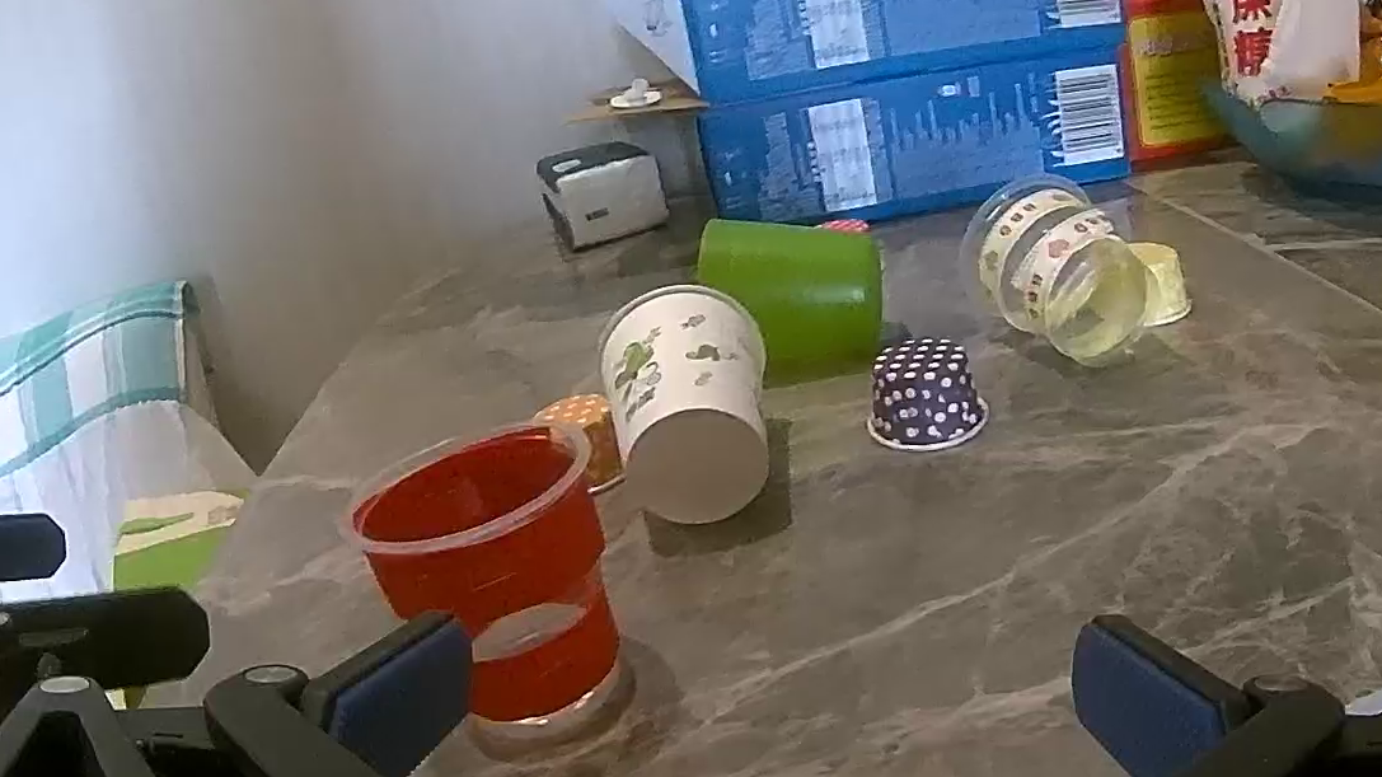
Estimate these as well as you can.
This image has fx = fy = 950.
> which is deeper the white printed cup at x=683, y=355 or the green cup at x=810, y=286
Reply in plain English.
Of the pair the white printed cup at x=683, y=355 and the green cup at x=810, y=286, the one farther out is the green cup.
> how wide the white printed cup at x=683, y=355 is? Reply in plain English.
Measured across, the white printed cup at x=683, y=355 comes to 0.055 metres.
> Determine the distance from the white printed cup at x=683, y=355 to the green cup at x=810, y=286. Reply in plain English.
The real-world distance between the white printed cup at x=683, y=355 and the green cup at x=810, y=286 is approximately 0.109 metres.
